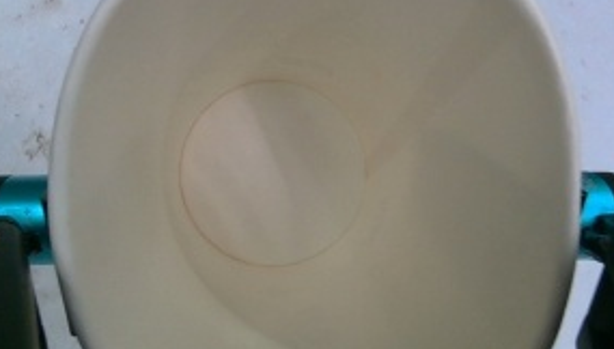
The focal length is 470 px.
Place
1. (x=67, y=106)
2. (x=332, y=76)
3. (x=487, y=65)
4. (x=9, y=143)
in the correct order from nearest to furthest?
(x=67, y=106)
(x=487, y=65)
(x=332, y=76)
(x=9, y=143)

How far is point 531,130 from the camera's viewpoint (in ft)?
0.249

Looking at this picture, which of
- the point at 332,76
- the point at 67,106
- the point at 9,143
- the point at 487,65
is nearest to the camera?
the point at 67,106

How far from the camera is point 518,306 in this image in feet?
0.244

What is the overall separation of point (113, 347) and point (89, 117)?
0.104 feet

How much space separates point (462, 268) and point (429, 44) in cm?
3.9

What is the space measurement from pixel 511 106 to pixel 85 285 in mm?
69

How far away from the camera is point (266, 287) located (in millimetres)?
95

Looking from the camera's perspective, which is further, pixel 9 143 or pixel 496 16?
pixel 9 143

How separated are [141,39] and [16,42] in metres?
0.179

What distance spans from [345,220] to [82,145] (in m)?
0.065

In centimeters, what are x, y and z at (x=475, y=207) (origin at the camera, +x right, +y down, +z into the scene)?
(2.8, 0.6, 8.4)

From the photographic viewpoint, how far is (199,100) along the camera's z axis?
0.319 ft

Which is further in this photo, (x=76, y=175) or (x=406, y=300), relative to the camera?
(x=406, y=300)

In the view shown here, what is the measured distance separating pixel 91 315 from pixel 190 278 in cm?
2.6

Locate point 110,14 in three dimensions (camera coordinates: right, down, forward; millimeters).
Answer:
(-26, -22, 60)

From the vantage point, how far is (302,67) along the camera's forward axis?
0.104 m

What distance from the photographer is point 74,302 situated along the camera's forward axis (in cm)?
5.9

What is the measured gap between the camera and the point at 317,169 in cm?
10.9

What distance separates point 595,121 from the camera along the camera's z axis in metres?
0.243

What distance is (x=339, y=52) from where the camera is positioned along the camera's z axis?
9.4 cm

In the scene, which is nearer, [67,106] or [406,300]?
[67,106]

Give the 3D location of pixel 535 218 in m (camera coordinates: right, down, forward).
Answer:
(0.035, 0.007, 0.077)
